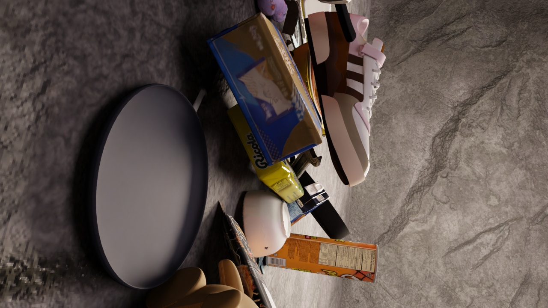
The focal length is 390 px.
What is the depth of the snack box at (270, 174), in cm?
62.1
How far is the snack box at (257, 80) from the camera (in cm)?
51.4
